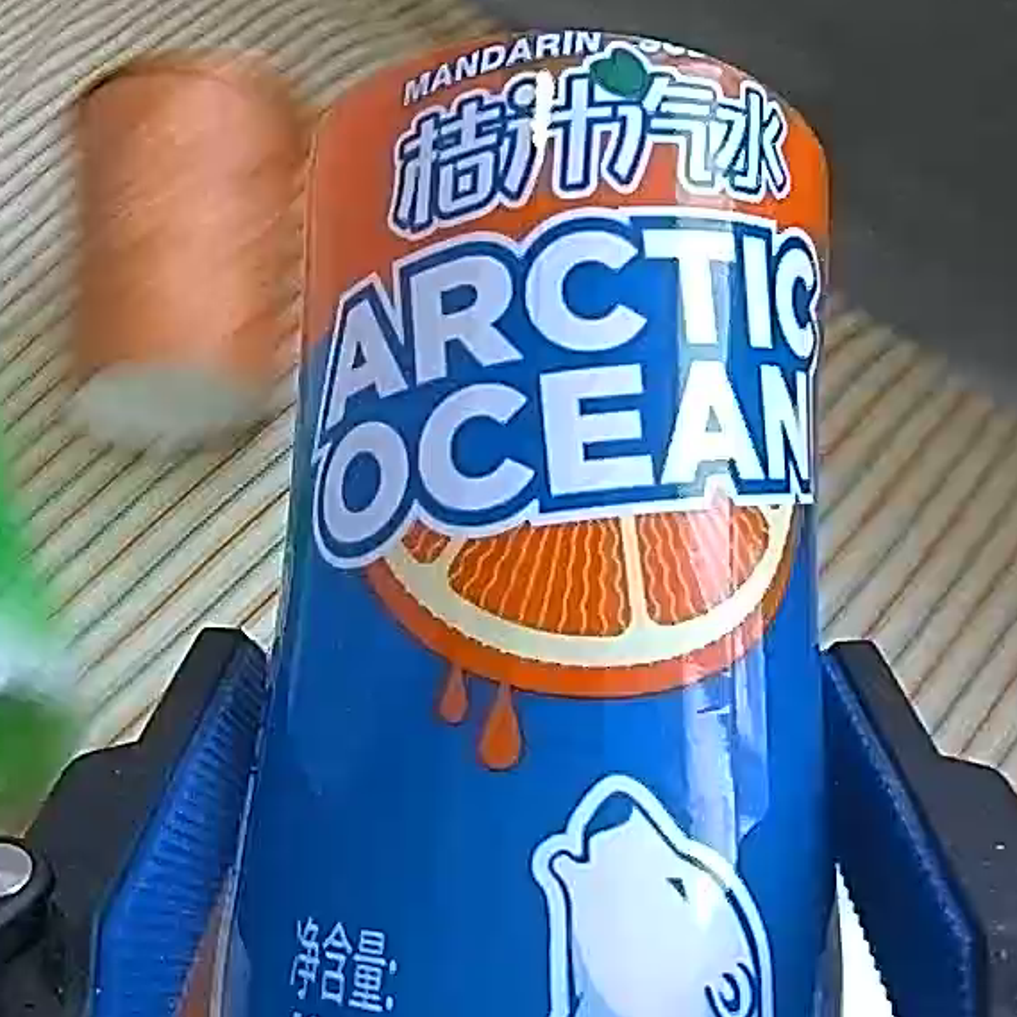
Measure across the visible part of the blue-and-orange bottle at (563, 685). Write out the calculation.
Physical size ≈ 5.1 cm
Endpoints: (277, 653), (819, 715)
Size in the image = √((819 - 277)² + (715 - 653)²) = 546 px
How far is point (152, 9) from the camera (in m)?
0.370
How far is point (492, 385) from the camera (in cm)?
9.6
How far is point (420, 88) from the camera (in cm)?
10.8
